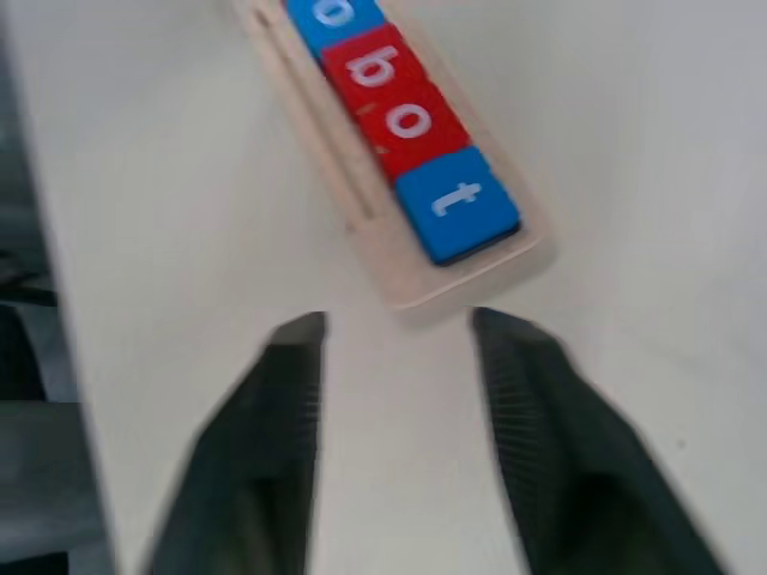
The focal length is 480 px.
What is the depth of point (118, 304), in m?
0.172
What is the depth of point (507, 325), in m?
0.085
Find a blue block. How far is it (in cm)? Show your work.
Position in the image: (459, 209)
Edges: (413, 226), (499, 183)
Size in the image = sqrt((499 - 413)^2 + (226 - 183)^2) = 96 px
True size: about 3.2 cm
Distance from the camera = focal length * true size / size in the image = 480 * 3.2 / 96 = 16.0 cm
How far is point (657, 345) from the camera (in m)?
0.141
